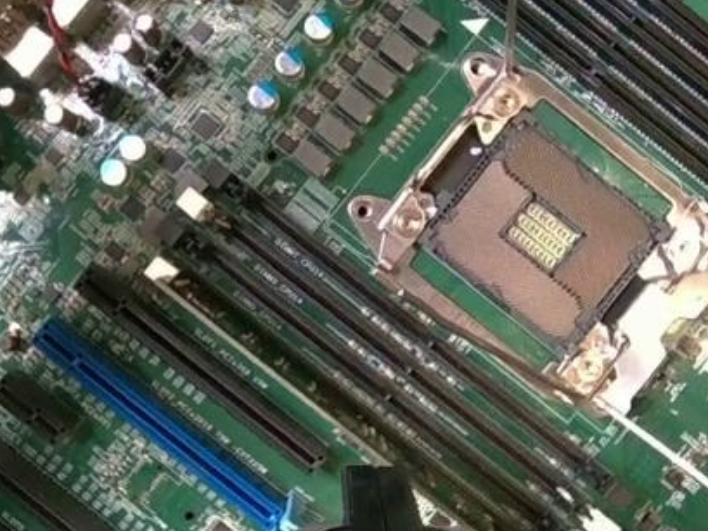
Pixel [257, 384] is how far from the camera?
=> 21.0 centimetres.
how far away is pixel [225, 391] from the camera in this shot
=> 20.2 centimetres.
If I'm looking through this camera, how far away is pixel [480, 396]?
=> 21.2 centimetres.
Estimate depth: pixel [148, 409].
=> 19.9 centimetres.
